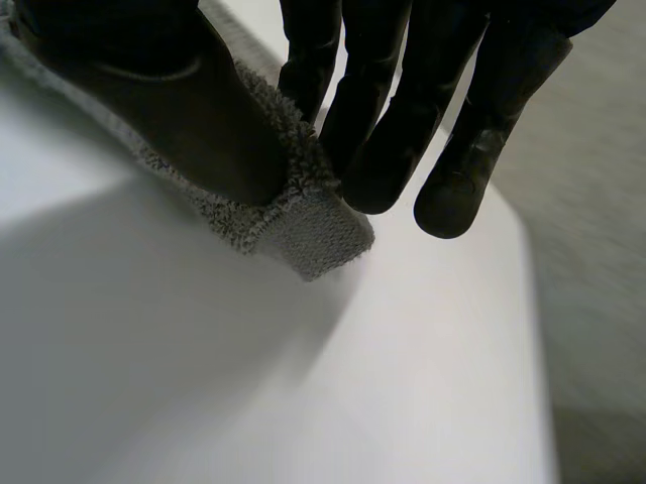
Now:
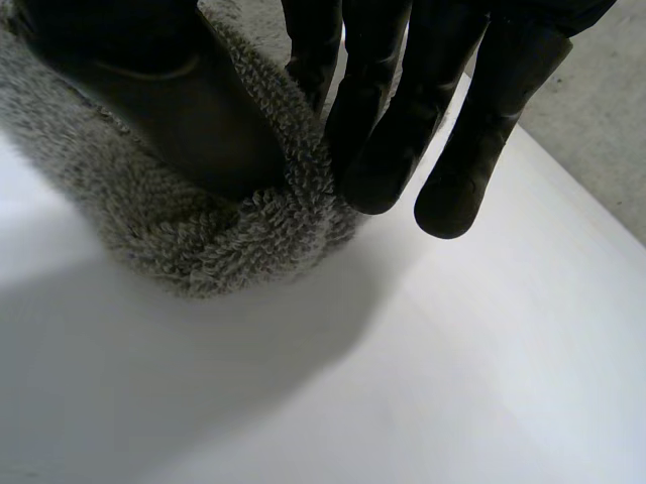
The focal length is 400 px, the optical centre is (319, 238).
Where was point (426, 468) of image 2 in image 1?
out of view
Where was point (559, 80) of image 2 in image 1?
out of view
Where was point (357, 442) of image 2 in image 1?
out of view
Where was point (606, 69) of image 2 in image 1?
out of view
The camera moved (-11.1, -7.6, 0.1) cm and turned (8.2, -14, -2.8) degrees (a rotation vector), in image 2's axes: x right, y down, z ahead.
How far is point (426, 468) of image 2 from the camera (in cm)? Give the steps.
In image 1: out of view, so can't triangulate
Estimated depth: about 12.7 cm
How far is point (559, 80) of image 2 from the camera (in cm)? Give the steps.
In image 1: out of view, so can't triangulate
Estimated depth: about 57.0 cm
